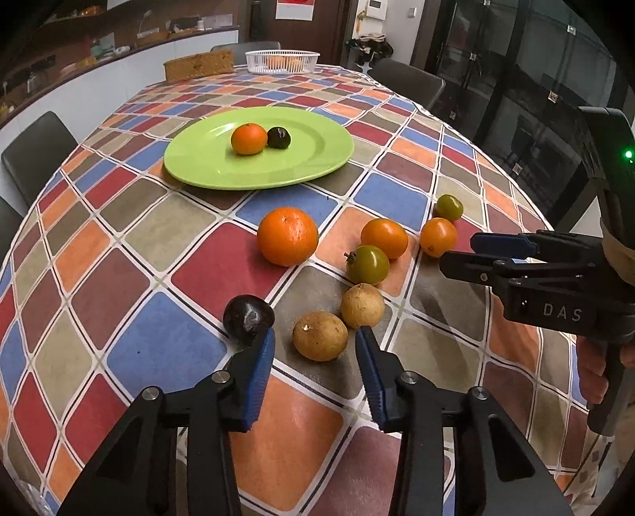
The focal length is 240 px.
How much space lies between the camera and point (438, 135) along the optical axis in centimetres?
39.4

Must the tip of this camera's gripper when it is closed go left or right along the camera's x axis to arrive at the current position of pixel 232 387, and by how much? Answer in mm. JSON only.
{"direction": "left", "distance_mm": 28}

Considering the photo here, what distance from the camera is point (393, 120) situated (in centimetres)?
39.2

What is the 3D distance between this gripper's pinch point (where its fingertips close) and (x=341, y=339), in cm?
1.7

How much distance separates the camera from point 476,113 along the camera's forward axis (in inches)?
41.40

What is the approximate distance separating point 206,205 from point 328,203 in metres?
0.109

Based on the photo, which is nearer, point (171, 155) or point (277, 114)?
point (171, 155)

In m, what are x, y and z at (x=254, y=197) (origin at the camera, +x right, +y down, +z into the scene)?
(-0.054, -0.065, 0.207)

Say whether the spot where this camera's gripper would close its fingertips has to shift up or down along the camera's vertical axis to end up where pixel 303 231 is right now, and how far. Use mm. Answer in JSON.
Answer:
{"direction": "up", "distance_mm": 58}

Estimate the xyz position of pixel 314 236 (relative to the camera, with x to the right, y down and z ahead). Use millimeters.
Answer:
(0, -21, 156)

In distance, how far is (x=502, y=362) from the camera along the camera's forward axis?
13.7 cm

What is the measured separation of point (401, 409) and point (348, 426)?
61 mm

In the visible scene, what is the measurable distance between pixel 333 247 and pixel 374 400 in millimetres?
124

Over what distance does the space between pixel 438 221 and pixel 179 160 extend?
25.6 centimetres

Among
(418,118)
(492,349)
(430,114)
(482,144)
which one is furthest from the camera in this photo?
(482,144)

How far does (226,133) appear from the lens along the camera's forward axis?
0.272 metres

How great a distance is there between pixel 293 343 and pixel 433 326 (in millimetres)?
96

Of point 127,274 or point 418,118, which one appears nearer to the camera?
point 127,274

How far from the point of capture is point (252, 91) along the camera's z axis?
43.3 centimetres

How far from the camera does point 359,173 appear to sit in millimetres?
249

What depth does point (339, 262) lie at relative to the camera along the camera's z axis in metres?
0.175

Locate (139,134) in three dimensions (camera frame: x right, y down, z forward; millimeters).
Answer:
(-305, -236, 295)

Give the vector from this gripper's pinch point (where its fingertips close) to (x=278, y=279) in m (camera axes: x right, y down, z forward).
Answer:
(-0.024, -0.028, 0.031)

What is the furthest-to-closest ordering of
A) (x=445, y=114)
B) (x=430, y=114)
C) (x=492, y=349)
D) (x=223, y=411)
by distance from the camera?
(x=445, y=114), (x=430, y=114), (x=492, y=349), (x=223, y=411)

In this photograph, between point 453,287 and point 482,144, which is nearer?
point 453,287

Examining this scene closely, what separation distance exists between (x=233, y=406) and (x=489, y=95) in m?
1.736

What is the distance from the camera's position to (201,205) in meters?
0.196
